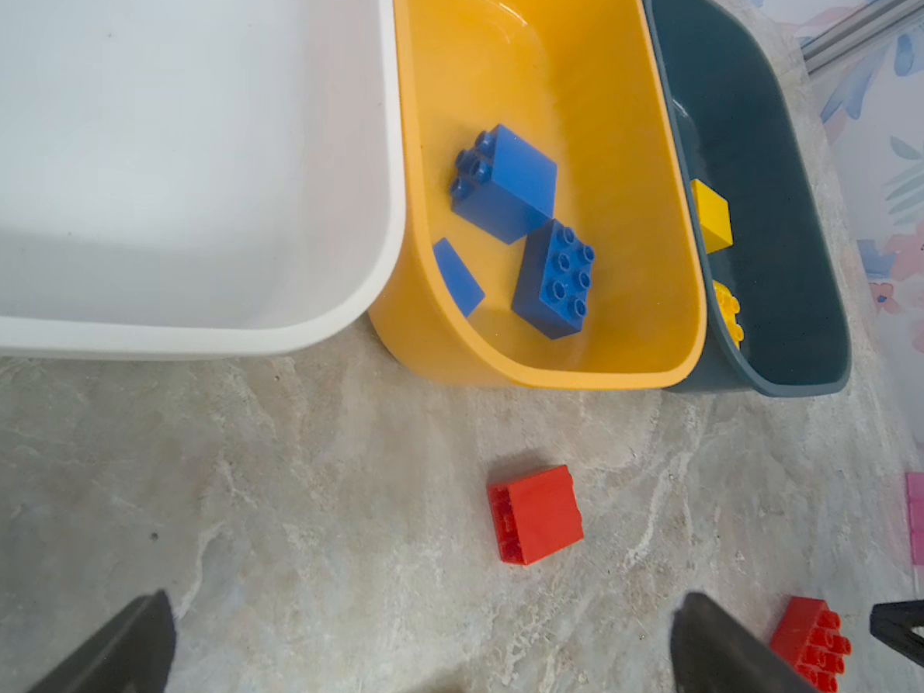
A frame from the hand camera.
(1) gripper to the blue brick at 503,192: go left or go right?
Solution: right
(2) How much more must the gripper move forward for its fingers to be level with the yellow lego at 720,235 in cm? Number only.
Solution: 26.6
(3) Along the approach direction, how far is the yellow tub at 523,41 past the fingertips in cm? Number only.
Solution: 30.1
(4) How far do the fingertips need to slide left or right to match up with the yellow tub in cm?
Solution: right: 6.8
(5) Right or left: which way to slide the gripper toward the yellow lego at 720,235?
Solution: right
